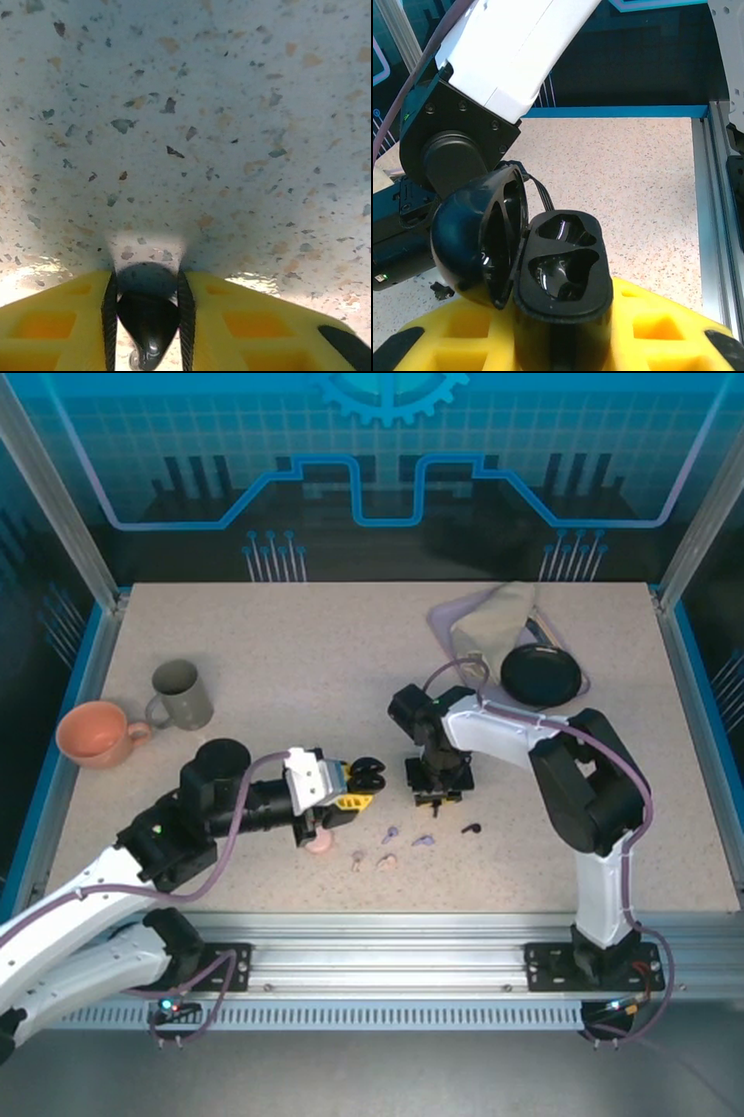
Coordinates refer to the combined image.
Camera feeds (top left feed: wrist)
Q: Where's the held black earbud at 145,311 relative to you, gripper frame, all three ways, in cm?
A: 0.0 cm to the left / 0.1 cm down / 0.6 cm back
